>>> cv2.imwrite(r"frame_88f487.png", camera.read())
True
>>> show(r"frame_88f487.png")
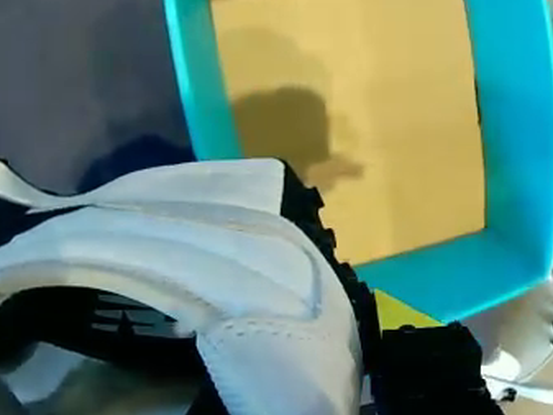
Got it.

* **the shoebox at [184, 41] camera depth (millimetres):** 213
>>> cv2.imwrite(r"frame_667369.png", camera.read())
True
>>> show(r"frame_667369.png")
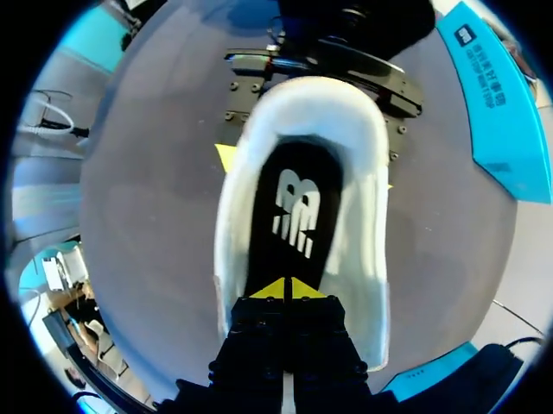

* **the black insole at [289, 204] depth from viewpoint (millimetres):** 121
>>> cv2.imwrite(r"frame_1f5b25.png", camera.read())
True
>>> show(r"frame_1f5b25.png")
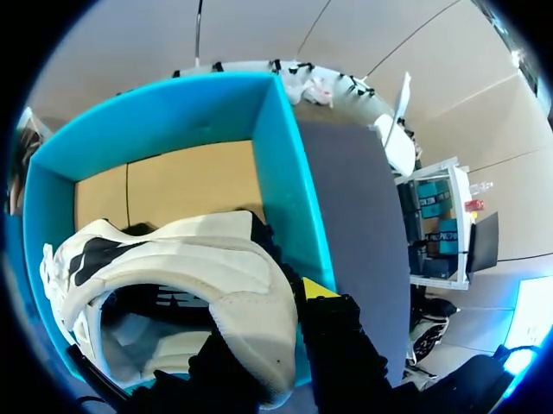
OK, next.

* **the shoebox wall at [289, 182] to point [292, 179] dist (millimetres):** 8
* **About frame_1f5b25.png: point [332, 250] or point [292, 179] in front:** point [292, 179]
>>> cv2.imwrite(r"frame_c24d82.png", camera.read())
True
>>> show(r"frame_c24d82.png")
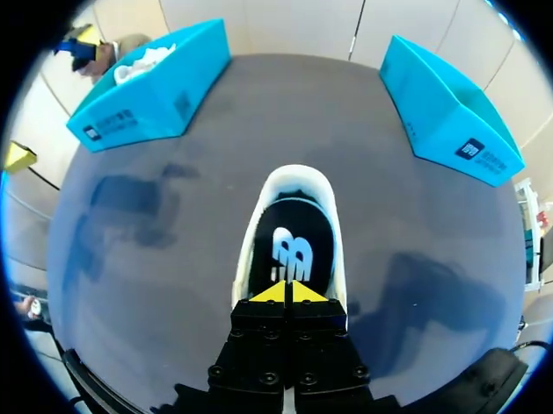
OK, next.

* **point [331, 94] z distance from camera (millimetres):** 303
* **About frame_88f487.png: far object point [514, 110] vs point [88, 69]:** point [88, 69]
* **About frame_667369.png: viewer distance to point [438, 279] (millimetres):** 174
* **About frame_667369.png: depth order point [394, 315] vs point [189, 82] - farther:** point [394, 315]
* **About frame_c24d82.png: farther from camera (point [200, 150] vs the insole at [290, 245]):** point [200, 150]
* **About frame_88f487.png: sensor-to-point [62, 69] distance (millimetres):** 341
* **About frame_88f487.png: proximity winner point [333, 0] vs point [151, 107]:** point [333, 0]
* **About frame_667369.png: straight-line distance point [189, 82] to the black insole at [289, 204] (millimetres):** 187
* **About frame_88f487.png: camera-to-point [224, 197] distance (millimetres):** 121
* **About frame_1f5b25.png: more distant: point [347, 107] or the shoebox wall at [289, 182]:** point [347, 107]
